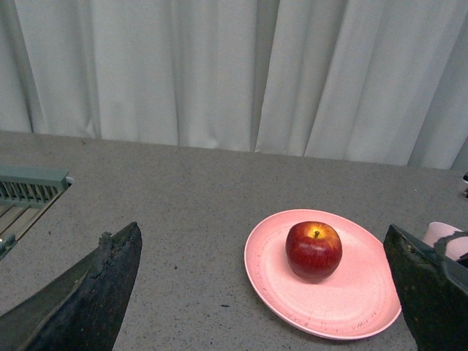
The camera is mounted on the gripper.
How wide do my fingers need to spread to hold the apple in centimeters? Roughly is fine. 7
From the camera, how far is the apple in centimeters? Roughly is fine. 38
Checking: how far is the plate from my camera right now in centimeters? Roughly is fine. 39
